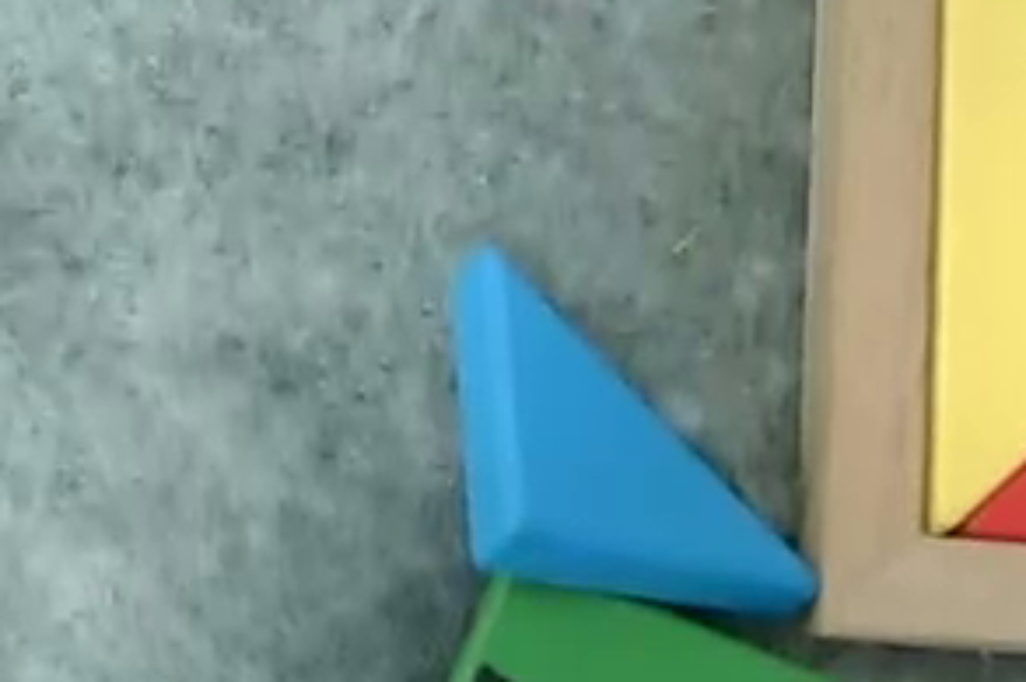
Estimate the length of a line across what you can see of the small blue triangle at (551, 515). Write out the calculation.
Real size ≈ 2.2 cm
Endpoints: (494, 571), (654, 415)
Size in pixels = sqrt((654 - 494)^2 + (571 - 415)^2) = 223 px
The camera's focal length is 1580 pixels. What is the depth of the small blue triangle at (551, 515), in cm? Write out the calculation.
Distance = focal length * real size / size in pixels = 1580 * 2.2 / 223 = 15.6 cm
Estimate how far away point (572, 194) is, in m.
0.168
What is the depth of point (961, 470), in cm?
15.5
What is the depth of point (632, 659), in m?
0.151
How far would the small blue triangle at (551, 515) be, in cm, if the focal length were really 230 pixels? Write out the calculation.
Distance = focal length * real size / size in pixels = 230 * 2.2 / 223 = 2.3 cm
